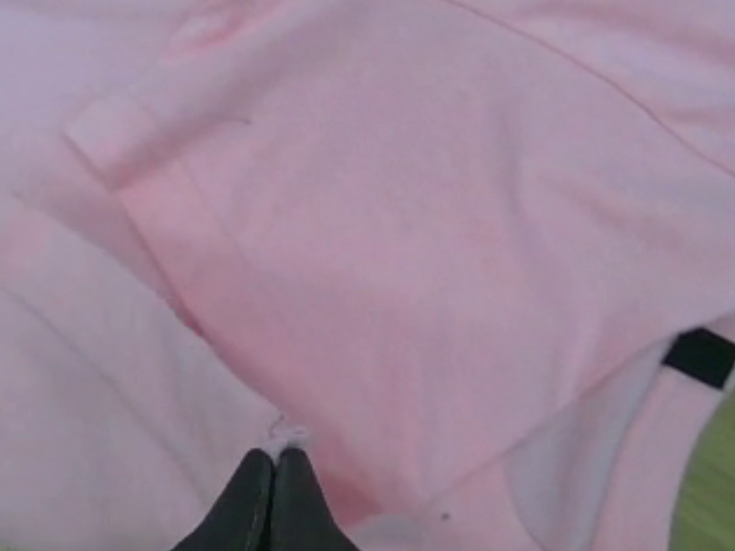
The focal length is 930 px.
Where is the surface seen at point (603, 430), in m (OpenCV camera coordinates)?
(0.076, 0.051, 0.302)

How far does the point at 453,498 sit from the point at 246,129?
0.134 metres

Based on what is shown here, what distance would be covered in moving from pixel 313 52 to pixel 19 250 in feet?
0.357

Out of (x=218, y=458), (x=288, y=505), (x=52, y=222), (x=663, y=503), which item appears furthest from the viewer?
(x=663, y=503)

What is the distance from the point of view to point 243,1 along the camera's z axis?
291 millimetres

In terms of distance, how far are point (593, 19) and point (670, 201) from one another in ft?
0.211

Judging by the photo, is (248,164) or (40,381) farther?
(248,164)

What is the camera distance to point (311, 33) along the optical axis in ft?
0.965

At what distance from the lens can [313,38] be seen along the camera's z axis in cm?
29.4

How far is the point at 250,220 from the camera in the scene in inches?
11.43

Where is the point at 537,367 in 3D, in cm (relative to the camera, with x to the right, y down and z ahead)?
(5.4, 3.0, 29.8)

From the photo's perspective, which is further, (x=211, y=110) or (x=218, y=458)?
(x=211, y=110)

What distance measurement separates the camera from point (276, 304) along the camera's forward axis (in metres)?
0.290

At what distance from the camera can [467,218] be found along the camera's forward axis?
29.8cm

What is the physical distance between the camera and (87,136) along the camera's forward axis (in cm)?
27.8

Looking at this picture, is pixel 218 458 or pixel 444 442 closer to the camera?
pixel 218 458

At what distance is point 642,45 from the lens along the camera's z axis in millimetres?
313

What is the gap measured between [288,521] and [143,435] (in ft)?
0.478

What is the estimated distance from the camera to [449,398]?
0.968 ft

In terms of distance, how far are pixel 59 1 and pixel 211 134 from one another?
0.063 m

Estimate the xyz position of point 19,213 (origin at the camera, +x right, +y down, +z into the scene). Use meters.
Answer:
(-0.107, -0.019, 0.279)

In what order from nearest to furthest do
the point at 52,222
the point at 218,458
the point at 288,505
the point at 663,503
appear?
the point at 288,505
the point at 218,458
the point at 52,222
the point at 663,503

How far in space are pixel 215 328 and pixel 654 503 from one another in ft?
0.503
